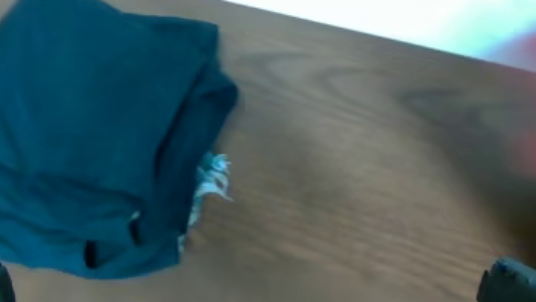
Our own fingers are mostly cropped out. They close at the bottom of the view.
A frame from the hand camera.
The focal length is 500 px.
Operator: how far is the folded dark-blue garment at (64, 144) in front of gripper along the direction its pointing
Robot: 30.1 centimetres
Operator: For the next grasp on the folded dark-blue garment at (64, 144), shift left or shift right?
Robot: Left
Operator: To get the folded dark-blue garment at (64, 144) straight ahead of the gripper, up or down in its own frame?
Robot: Down
